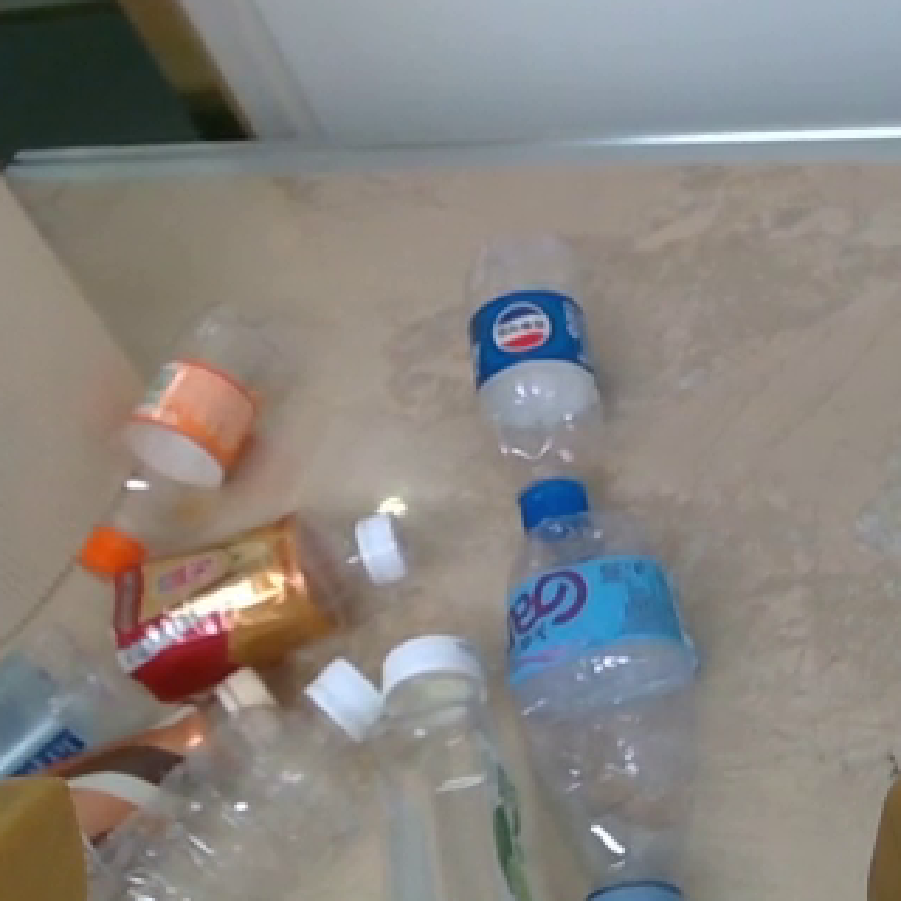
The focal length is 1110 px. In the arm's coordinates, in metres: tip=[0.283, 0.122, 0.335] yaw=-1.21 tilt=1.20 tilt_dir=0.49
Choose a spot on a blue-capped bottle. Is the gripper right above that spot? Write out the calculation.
Blue-capped bottle: pixel (603, 663)
Spot straight below the gripper: below the image
Offset right in the image ~ -0.040 m
Offset up in the image ~ 0.168 m
Image right, in the arm's axes = (cos(yaw), sin(yaw)) = (cos(-1.21), sin(-1.21)) = (0.353, -0.936)
Image up, in the arm's axes = (-sin(yaw), cos(yaw)) = (0.936, 0.353)
Move = offset right * image right + offset up * image up = -0.040 * (0.353, -0.936) + 0.168 * (0.936, 0.353) = (0.143, 0.097) m
Goal = tip + move = (0.283, 0.122) + (0.143, 0.097) = (0.426, 0.219) m
Length of the move = sqrt(0.143**2 + 0.097**2) = 0.173 m
Lined up (within 0.02 m)? 0.173 >= 0.02, so no
